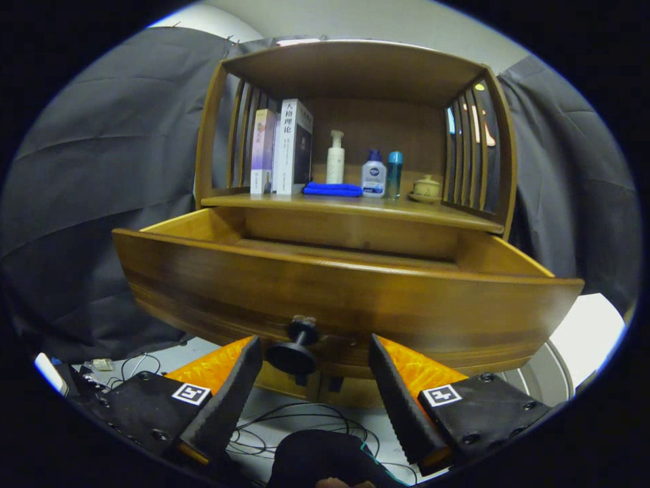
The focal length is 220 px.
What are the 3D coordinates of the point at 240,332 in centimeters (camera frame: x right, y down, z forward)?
(-7.3, 8.7, 16.8)

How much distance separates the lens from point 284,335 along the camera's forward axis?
0.156 m

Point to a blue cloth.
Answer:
(332, 190)

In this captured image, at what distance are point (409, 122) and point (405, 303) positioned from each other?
629mm

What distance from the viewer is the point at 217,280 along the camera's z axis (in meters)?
0.151

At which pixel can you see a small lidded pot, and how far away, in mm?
[426, 188], 482 mm

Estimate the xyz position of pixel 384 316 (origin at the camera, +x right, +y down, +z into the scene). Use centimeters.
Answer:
(3.8, 5.2, 13.1)

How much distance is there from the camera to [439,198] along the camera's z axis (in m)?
0.484

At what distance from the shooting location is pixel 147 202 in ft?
2.193

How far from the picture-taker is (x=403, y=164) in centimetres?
56.2

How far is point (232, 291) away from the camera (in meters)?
0.151

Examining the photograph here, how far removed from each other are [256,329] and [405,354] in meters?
0.116

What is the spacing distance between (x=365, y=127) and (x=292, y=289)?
60.5 cm

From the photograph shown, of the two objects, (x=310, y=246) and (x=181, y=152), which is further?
(x=181, y=152)

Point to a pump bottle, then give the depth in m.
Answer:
[335,157], 0.501 m

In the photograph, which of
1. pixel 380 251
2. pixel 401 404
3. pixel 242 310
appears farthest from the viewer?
pixel 380 251

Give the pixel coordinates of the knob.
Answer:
(296, 349)

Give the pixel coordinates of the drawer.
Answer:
(343,298)

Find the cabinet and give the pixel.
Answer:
(357, 74)

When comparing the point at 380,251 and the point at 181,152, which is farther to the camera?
the point at 181,152

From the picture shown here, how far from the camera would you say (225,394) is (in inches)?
2.60

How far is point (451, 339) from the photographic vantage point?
128 millimetres

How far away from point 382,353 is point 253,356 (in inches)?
3.10
